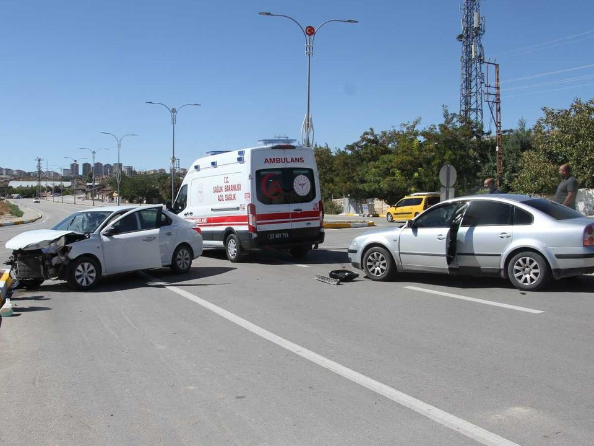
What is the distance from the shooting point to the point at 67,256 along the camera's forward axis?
10.3m

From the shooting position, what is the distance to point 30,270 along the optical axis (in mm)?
10143

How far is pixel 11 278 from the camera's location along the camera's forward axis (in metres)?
10.8

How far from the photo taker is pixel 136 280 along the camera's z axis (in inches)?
463

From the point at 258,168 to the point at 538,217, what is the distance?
6433 mm

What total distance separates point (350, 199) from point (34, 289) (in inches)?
1728

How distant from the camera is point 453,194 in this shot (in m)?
15.7

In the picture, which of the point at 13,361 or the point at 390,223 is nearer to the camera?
the point at 13,361

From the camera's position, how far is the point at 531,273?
9.00 meters

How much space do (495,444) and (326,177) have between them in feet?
179

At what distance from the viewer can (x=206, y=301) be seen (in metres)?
9.17

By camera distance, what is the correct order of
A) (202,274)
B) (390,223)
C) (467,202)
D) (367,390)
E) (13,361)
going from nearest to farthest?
(367,390) < (13,361) < (467,202) < (202,274) < (390,223)

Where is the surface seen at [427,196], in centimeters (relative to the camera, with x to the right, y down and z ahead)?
(752, -156, 3354)

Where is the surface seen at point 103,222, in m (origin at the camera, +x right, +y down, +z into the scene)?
(-3.78, -0.01, 11.12)

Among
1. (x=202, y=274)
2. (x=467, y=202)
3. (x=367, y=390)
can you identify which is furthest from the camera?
(x=202, y=274)

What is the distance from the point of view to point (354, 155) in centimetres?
5355

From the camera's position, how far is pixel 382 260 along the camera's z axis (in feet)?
35.0

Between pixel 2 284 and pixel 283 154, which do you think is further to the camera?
pixel 283 154

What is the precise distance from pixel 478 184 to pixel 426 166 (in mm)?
5812

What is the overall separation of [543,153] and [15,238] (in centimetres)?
3623

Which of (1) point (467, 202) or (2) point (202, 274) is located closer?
(1) point (467, 202)

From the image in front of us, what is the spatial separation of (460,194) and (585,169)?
13224 millimetres

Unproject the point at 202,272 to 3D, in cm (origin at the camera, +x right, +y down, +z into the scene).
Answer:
(-208, 109, 1256)
